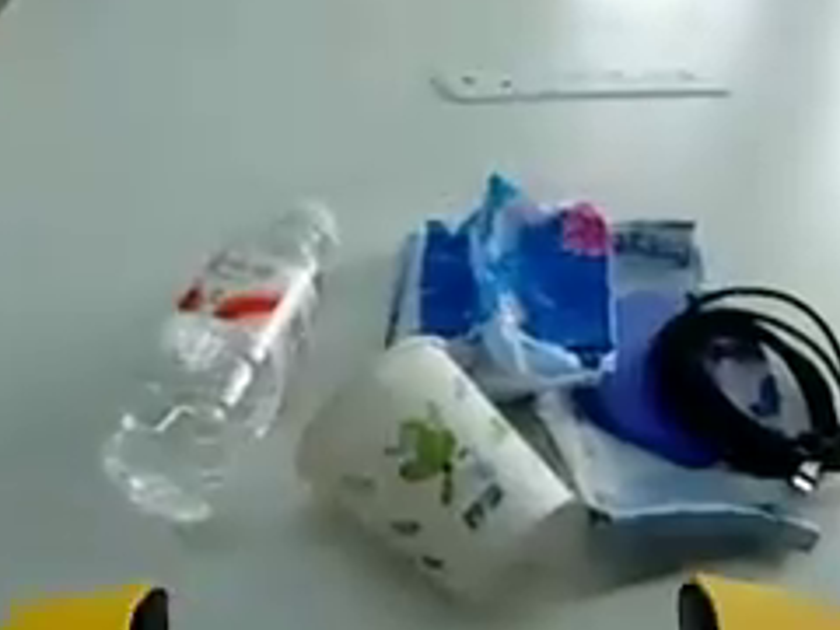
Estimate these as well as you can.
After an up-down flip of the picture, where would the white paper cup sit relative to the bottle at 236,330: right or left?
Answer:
right
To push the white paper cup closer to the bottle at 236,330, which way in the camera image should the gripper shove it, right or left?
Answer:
left
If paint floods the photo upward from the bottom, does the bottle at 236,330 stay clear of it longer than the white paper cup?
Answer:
yes
